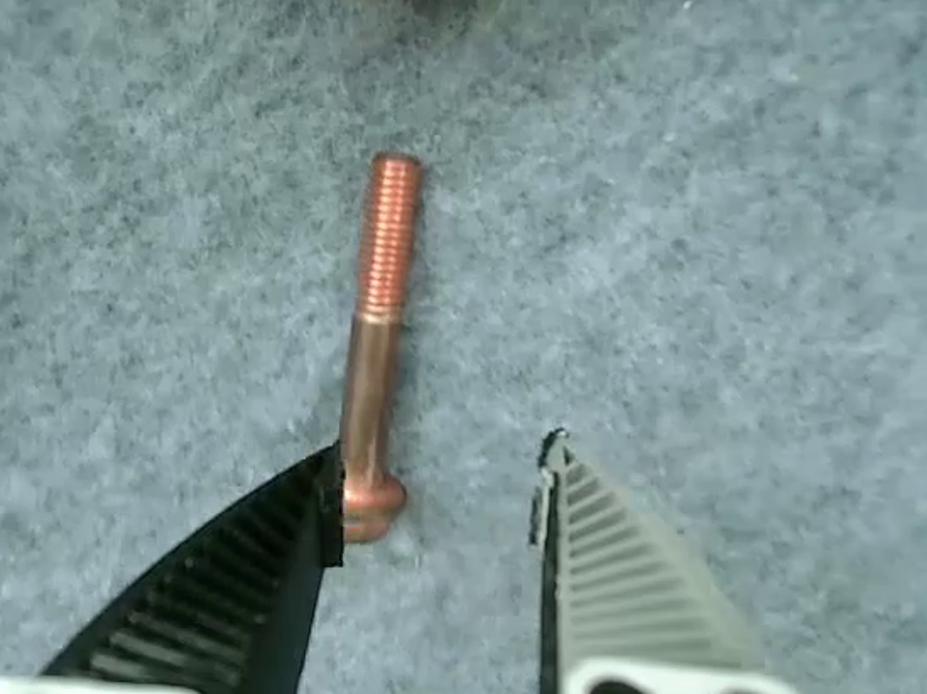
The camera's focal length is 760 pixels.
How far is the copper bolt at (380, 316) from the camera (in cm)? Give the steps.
True size ≈ 7.5 cm
Opposite edges: (368, 540), (389, 154)
Size in the image = sqrt((389 - 368)^2 + (540 - 154)^2) = 387 px
Depth = focal length * true size / size in the image = 760 * 7.5 / 387 = 14.7 cm
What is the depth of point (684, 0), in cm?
12.8
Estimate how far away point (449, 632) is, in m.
0.178
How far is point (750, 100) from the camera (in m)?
0.133
